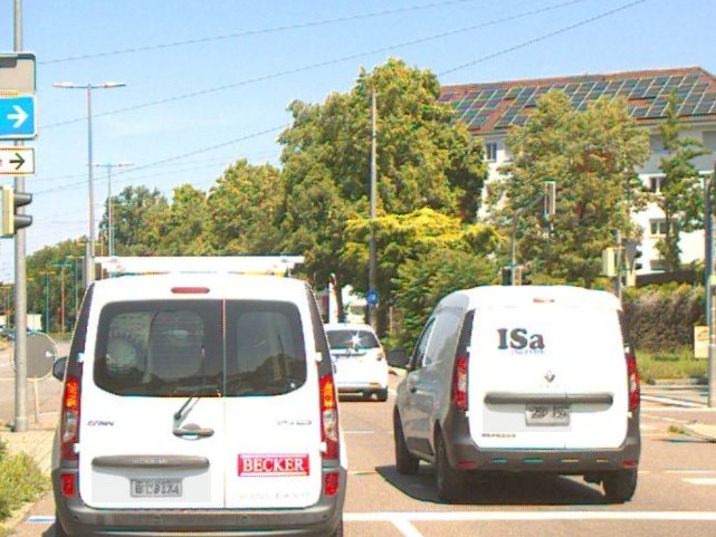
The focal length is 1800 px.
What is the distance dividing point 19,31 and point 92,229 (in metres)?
31.9

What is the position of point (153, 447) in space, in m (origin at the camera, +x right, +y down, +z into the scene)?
(-1.15, 0.96, 10.06)

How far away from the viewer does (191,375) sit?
986cm

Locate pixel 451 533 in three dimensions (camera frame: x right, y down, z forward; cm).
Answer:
(67, 183, 1316)

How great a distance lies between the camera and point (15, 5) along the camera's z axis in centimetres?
2482

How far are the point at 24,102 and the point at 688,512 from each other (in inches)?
440

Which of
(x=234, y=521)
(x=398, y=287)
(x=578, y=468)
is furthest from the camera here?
(x=398, y=287)

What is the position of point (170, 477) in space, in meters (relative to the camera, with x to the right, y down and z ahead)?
(-1.06, 1.12, 10.09)

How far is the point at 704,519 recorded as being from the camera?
14161mm

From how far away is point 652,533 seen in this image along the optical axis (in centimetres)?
1338

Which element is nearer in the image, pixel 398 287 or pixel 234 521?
pixel 234 521

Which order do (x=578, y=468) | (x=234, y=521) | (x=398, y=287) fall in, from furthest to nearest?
(x=398, y=287)
(x=578, y=468)
(x=234, y=521)

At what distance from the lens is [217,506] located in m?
10.1

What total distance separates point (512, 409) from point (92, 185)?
141ft

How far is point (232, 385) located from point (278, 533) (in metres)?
0.84

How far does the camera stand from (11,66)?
22709 mm

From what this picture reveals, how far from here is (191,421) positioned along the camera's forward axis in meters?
10.1

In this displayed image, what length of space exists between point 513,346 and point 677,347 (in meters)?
43.7

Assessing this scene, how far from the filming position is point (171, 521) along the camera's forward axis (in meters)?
10.0

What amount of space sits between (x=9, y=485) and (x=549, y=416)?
15.0 feet

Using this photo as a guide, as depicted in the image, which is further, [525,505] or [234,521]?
[525,505]

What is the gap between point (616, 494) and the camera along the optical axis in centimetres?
1613
